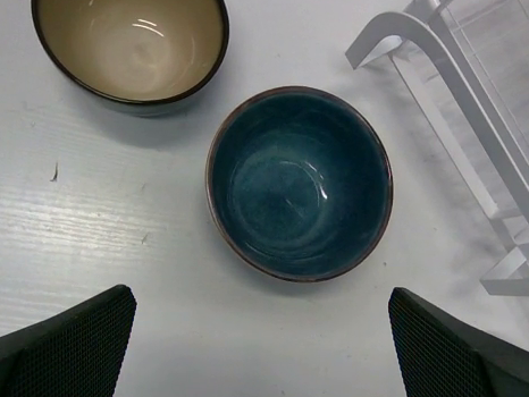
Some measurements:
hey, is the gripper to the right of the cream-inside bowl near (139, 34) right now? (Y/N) Y
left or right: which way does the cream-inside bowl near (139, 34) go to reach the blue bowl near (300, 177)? Right
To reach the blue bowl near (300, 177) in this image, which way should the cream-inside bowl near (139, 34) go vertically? Down
